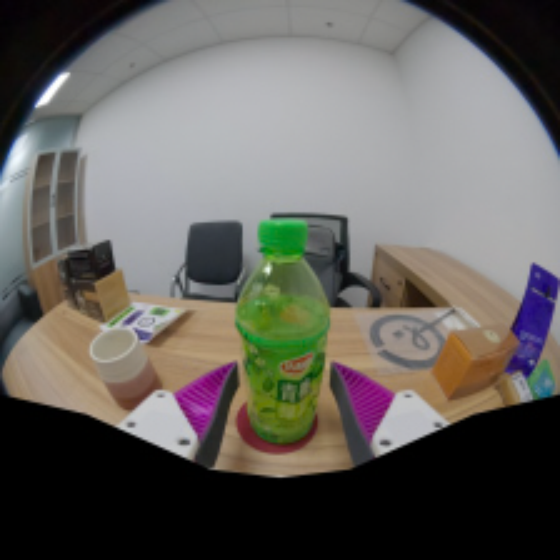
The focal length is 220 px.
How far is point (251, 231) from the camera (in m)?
1.476
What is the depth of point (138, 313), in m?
0.398
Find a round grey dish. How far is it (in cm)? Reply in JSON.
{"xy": [408, 331], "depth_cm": 35.0}
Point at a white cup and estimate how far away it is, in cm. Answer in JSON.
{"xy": [121, 366], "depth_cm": 16.7}
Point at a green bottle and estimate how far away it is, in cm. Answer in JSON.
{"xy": [283, 338], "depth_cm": 11.9}
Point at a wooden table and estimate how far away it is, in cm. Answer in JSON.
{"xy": [348, 343], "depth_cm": 33.4}
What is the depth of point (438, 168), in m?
0.965
